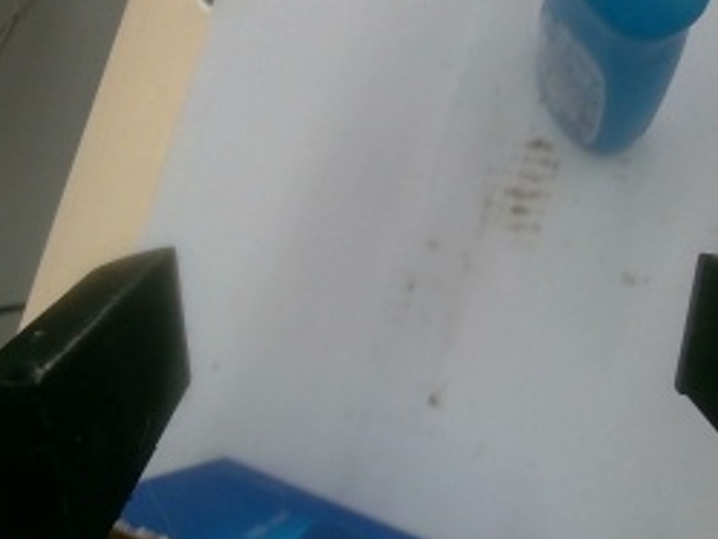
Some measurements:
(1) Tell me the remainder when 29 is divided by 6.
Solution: The remainder is 5.
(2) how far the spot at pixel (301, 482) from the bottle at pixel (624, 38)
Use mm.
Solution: 328 millimeters.
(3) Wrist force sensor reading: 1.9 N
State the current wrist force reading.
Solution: 1.9 N
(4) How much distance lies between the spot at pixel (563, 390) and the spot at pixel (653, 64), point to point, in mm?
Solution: 202 millimeters.
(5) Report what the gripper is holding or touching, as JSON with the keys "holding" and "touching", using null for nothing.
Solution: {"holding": null, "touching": null}
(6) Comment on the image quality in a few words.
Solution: Blurry, with dull lighting
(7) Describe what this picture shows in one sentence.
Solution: Two dark gripper fingers are spread over a white surface with brown marks, with a blue bottle at the upper right and a blue object at the bottom edge.
